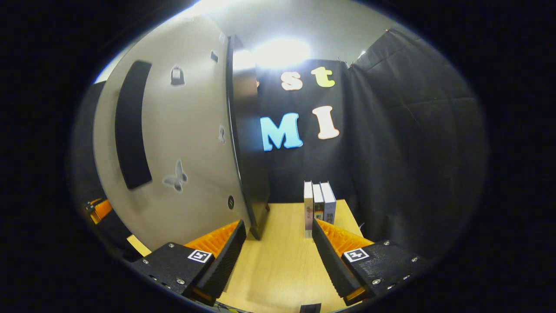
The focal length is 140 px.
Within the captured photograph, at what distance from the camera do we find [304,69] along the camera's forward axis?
3.343 ft

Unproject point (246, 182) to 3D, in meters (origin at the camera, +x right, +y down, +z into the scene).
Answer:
(-0.094, 0.075, 0.393)

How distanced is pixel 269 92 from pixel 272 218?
1.036 meters

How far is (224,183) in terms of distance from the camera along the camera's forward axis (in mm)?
294

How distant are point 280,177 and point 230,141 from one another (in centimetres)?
65.9

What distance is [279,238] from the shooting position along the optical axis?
0.458 meters

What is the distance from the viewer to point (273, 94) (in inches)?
40.33

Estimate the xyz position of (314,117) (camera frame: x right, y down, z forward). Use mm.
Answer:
(266, -356, 963)

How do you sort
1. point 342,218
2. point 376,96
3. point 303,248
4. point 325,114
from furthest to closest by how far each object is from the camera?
point 325,114
point 376,96
point 342,218
point 303,248

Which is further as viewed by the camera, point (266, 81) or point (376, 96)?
point (266, 81)

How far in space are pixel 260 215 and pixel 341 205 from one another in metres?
0.411

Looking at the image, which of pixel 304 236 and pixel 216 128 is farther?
pixel 304 236

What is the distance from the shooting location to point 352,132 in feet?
2.902

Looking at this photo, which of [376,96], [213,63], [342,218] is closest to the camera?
[213,63]

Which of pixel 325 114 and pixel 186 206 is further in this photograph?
pixel 325 114

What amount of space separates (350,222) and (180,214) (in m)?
0.592

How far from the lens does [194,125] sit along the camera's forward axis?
0.672 ft

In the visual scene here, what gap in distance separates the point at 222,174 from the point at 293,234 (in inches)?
15.52

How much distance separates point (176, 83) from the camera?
0.138 meters

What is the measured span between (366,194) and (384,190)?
141mm

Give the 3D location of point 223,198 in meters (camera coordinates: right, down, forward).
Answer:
(-0.123, 0.097, 0.281)

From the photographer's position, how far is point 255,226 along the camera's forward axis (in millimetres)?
422

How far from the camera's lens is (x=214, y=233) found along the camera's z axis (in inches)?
3.96
